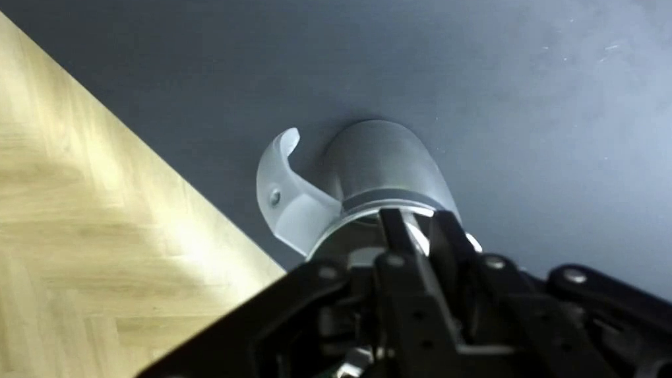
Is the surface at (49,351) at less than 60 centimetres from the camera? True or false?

false

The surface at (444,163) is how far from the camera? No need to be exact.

43 centimetres

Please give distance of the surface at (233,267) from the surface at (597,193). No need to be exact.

102 centimetres

